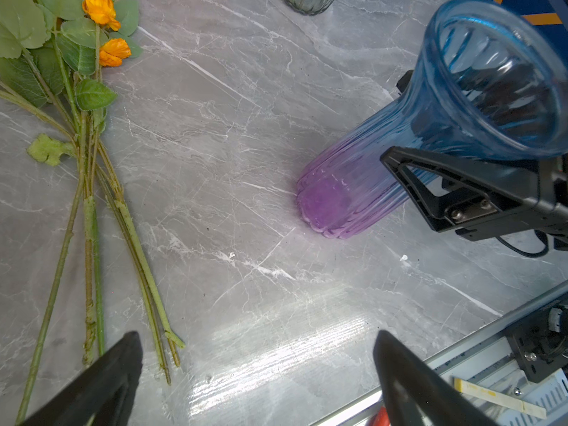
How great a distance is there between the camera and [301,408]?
0.281 m

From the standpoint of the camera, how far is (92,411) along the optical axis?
6.0 centimetres

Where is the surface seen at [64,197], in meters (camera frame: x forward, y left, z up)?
(0.249, 0.252, 0.017)

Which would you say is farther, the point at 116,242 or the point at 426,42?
the point at 116,242

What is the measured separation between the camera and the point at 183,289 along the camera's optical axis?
0.268 metres

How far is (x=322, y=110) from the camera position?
15.19 inches

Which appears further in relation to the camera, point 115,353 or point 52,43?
point 52,43

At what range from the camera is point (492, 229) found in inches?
7.50

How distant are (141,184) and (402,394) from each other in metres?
0.303

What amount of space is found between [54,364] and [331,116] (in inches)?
17.73

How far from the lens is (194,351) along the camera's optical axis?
259 millimetres

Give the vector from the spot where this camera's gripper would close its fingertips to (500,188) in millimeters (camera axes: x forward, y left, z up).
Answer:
(63, -139, 63)

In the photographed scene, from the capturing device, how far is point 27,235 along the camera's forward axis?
0.758 feet

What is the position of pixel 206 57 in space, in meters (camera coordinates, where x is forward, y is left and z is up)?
(0.345, 0.117, 0.219)

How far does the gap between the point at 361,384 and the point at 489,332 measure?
219mm

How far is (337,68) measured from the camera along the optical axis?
0.417 m

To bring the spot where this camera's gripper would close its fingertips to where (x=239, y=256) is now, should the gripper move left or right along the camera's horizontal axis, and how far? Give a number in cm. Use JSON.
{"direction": "left", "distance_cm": 4.8}

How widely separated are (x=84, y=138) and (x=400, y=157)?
0.312 metres

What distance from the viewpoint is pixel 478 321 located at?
380 millimetres

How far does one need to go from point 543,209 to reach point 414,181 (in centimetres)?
6.8

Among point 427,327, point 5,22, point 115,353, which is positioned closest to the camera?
point 115,353

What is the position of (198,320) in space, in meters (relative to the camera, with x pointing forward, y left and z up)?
(0.266, 0.099, -0.115)

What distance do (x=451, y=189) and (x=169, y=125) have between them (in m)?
0.315

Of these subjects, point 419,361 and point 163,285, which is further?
point 163,285

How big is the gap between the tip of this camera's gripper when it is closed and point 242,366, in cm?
21.3

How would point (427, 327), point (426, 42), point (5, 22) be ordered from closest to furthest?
point (426, 42) → point (5, 22) → point (427, 327)

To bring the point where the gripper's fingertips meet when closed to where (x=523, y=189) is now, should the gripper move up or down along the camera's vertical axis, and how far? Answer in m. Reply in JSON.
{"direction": "up", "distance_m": 0.062}
